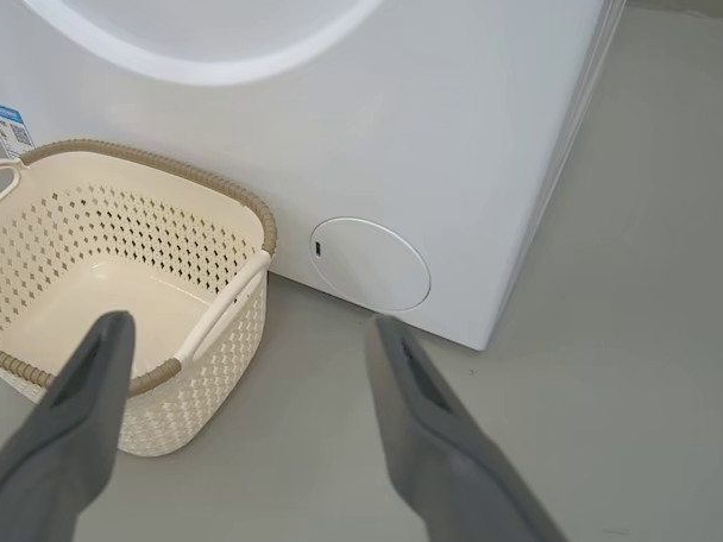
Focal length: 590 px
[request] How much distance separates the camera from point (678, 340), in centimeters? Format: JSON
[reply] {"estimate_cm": 54.7}
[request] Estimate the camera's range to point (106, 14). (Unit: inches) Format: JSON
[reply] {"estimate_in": 16.5}
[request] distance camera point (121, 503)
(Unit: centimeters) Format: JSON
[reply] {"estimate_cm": 41.2}
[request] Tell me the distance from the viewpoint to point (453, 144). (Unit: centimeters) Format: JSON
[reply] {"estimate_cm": 36.6}
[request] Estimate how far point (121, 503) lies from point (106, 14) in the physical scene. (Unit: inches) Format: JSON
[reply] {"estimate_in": 14.7}
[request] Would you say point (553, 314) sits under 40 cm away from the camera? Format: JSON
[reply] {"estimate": false}
